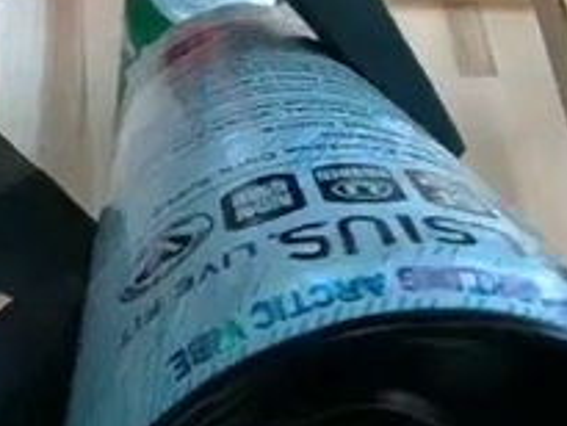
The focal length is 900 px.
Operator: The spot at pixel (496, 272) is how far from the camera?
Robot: Around 7.1 cm.
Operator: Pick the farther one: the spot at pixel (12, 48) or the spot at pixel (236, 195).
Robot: The spot at pixel (12, 48).
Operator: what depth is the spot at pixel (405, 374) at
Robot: Around 6.8 cm.
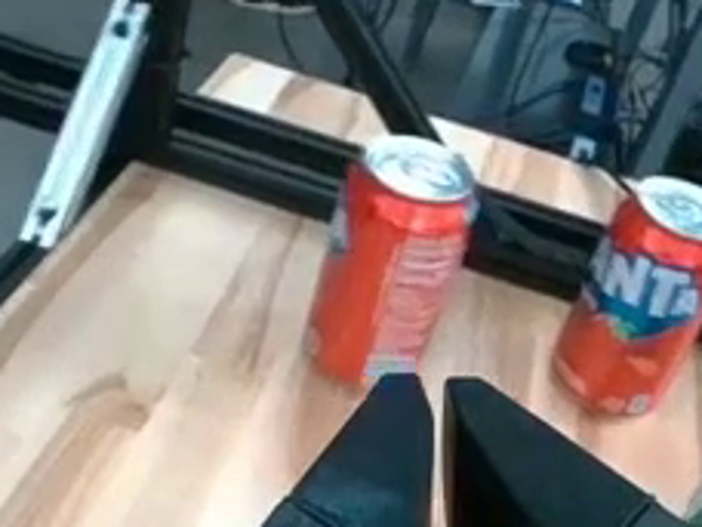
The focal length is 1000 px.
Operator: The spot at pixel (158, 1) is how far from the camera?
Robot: Around 58.2 cm.
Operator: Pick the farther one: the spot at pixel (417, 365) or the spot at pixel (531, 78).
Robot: The spot at pixel (531, 78).
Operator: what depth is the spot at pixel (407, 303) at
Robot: Around 48.4 cm.
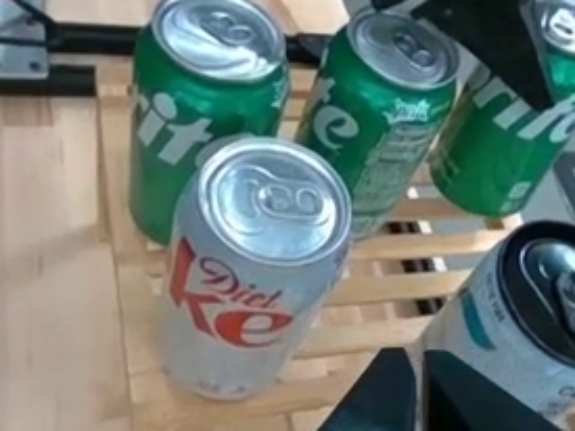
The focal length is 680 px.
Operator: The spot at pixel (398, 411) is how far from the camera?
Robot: Around 7.9 cm.
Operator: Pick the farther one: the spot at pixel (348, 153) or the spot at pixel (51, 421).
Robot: The spot at pixel (51, 421).
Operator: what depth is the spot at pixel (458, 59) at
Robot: Around 31.2 cm.
